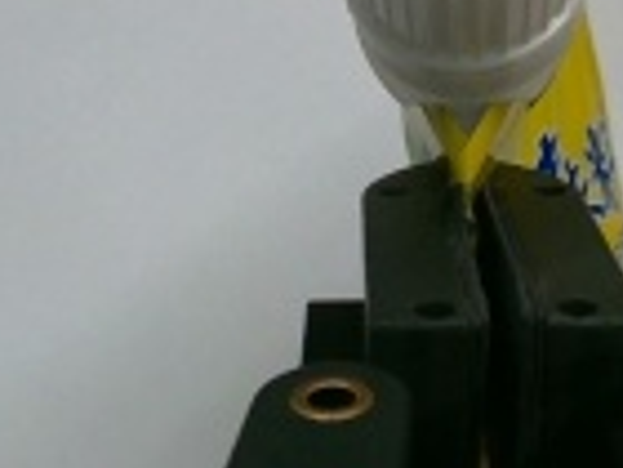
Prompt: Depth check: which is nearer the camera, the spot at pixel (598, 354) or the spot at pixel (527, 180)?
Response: the spot at pixel (598, 354)

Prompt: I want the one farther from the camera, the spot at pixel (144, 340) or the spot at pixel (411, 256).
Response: the spot at pixel (144, 340)

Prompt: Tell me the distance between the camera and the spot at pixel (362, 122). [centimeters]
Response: 35.3 centimeters

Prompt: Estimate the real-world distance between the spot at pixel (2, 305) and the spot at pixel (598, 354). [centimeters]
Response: 25.3 centimeters

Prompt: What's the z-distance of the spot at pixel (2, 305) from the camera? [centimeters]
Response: 30.6 centimeters

